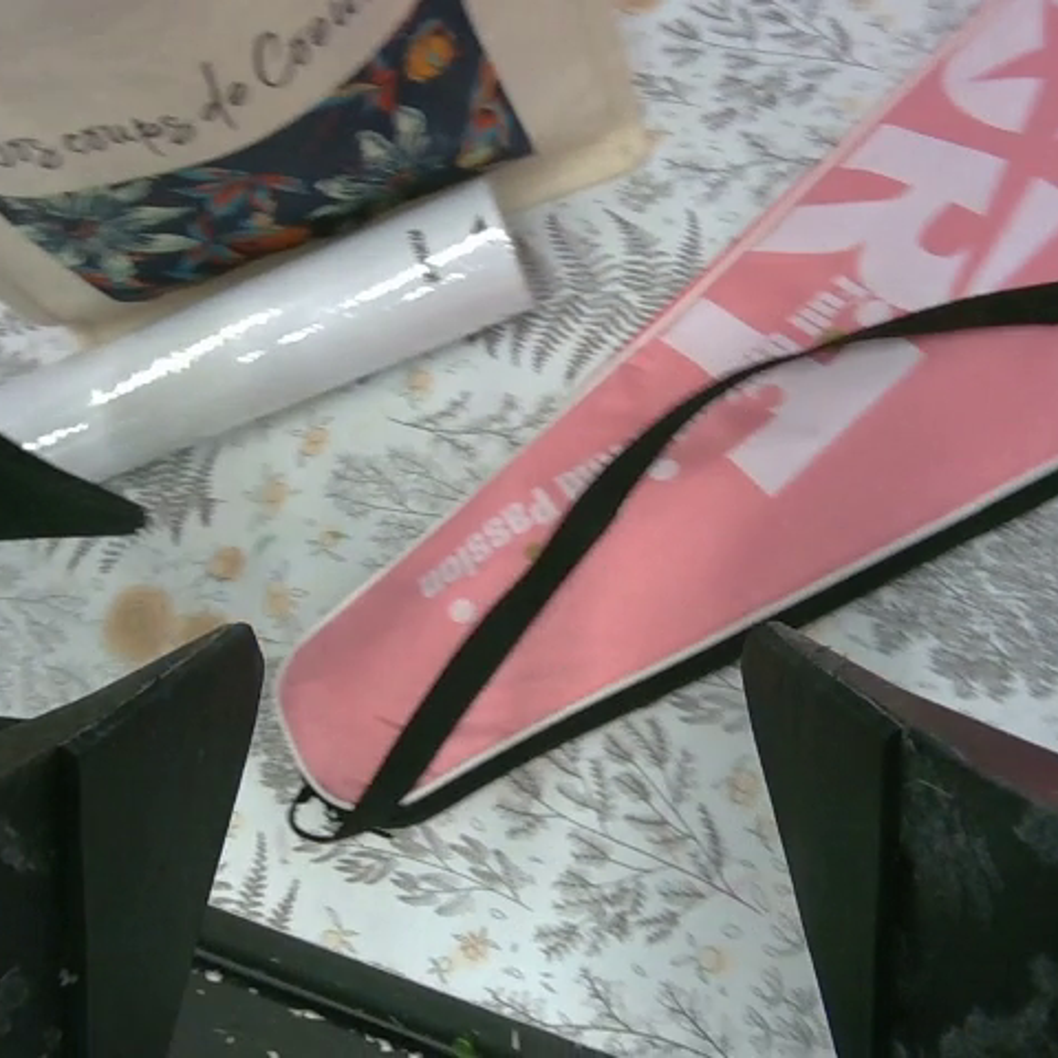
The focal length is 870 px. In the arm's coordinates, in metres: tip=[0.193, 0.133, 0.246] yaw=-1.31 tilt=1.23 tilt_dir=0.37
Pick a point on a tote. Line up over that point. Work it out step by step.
Tote: at (95, 155)
Where the gripper would land: (655, 764)
Gap right in the picture ≈ -0.175 m
Gap up in the picture ≈ 0.212 m
Picture right, in the arm's axes = (cos(yaw), sin(yaw)) = (cos(-1.31), sin(-1.31)) = (0.258, -0.966)
Picture up, in the arm's axes = (-sin(yaw), cos(yaw)) = (0.966, 0.258)
Move = gap right · picture right + gap up · picture up = -0.175 · (0.258, -0.966) + 0.212 · (0.966, 0.258) = (0.160, 0.224) m
Target = tip + move = (0.193, 0.133) + (0.160, 0.224) = (0.353, 0.357) m
Distance to move = √(0.160² + 0.224²) = 0.275 m
Already lined up (within 0.02 m)? 0.275 ≥ 0.02, so no
